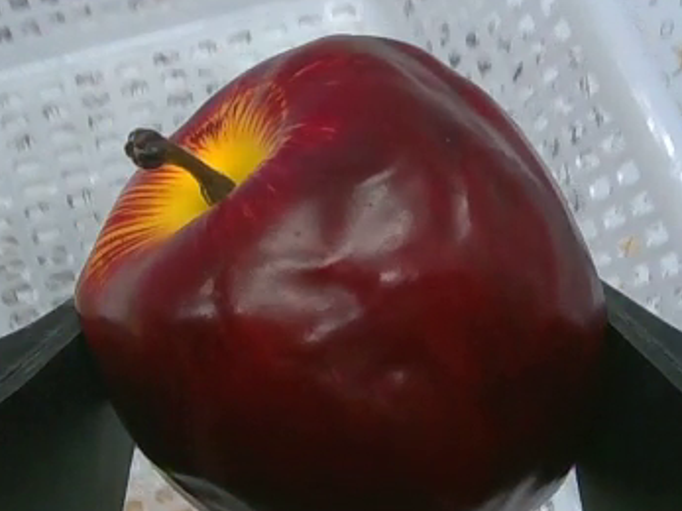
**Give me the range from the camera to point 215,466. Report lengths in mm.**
101 mm

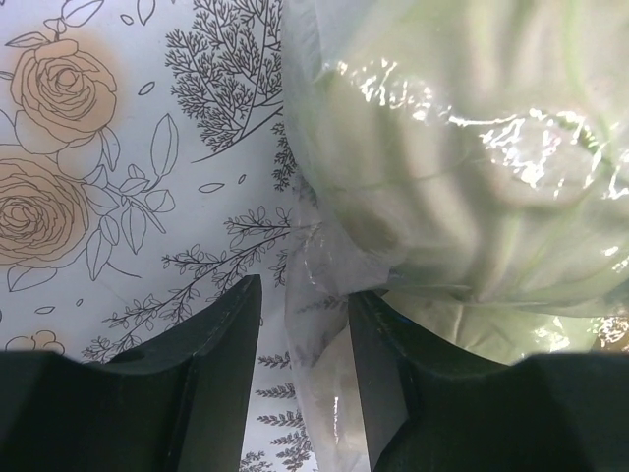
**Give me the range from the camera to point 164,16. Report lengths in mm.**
112 mm

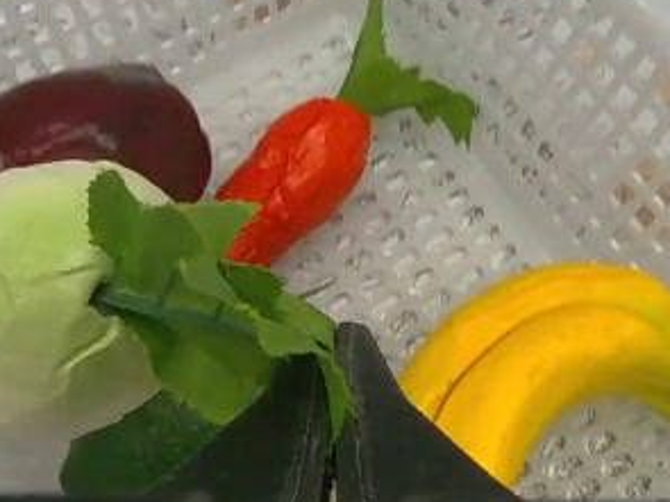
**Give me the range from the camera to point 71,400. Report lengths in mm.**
154 mm

